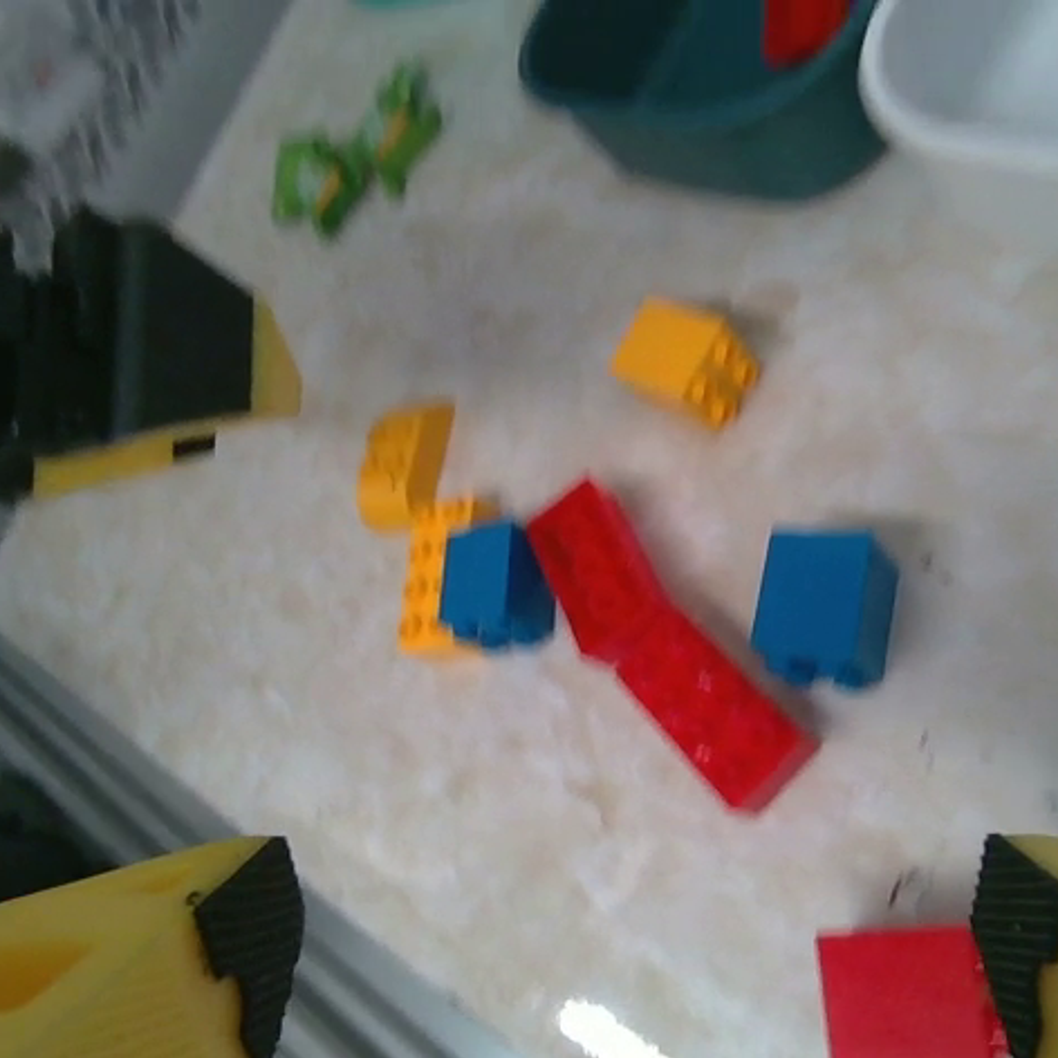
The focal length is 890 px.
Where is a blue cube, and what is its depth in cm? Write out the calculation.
Location: (830, 581)
Edges: (813, 682), (836, 532)
Size in pixels = √((836 − 813)² + (682 − 532)²) = 152 px
Physical size ≈ 4.6 cm
Distance = focal length × physical size / size in pixels = 890 × 4.6 / 152 = 26.9 cm
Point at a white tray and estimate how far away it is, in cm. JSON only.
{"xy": [964, 79], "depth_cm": 30.8}
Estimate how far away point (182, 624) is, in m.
0.47
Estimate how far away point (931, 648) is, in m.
0.27
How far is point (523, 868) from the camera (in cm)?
31.1
